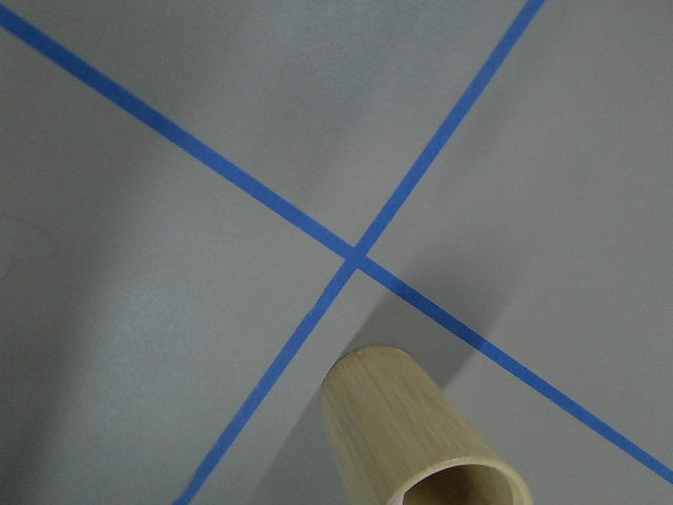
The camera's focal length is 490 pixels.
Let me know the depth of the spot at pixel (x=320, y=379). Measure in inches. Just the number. 13.0
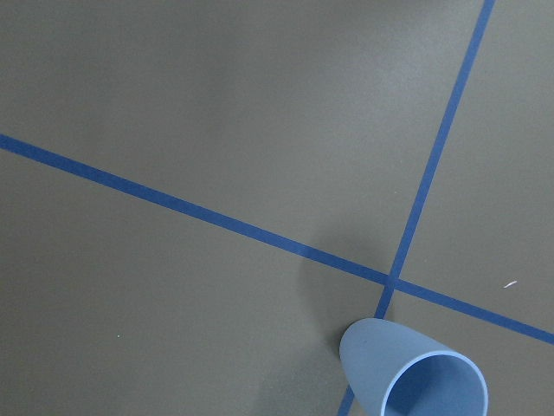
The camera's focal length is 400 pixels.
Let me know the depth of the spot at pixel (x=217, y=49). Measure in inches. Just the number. 12.7
